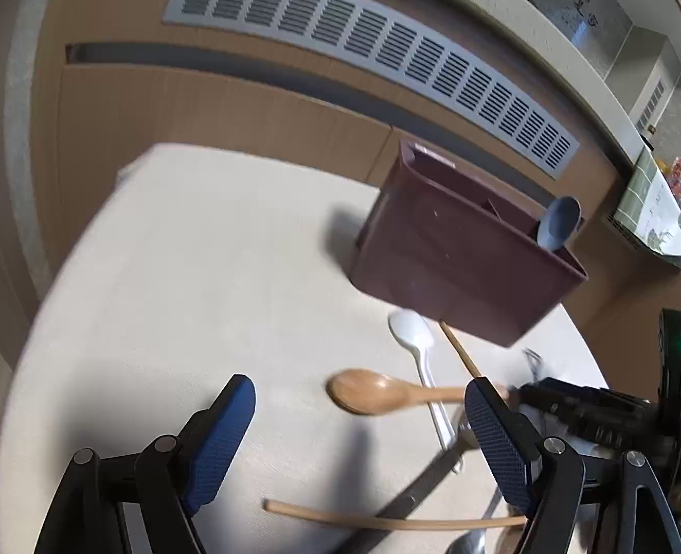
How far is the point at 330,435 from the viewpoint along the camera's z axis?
15.4cm

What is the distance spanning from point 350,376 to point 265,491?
0.263 feet

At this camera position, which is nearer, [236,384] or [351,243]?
[236,384]

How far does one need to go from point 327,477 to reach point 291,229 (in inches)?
7.91

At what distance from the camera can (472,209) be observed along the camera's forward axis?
0.19m

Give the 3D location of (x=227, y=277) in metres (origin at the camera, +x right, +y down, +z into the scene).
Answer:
(-0.077, 0.000, 0.207)

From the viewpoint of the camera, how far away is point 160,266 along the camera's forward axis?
189 mm

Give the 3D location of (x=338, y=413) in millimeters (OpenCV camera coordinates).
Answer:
(-2, 76, 166)

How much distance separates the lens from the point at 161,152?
0.29 metres

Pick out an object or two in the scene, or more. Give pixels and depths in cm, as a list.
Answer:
- white plastic spoon (411,331): 22.6 cm
- wooden spoon (383,393): 17.6 cm
- blue spoon (557,222): 25.1 cm
- long grey vent (372,53): 28.4 cm
- table (177,315): 17.0 cm
- black-handled knife (389,511): 12.8 cm

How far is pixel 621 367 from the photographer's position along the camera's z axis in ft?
1.99

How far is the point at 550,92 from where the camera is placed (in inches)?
12.40

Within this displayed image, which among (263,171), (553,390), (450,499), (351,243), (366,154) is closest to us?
(450,499)

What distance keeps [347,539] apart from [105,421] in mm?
129

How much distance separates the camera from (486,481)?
157mm

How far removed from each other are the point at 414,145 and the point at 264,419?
230 millimetres

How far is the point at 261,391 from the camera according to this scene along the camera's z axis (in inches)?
6.22

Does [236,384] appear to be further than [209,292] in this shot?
No
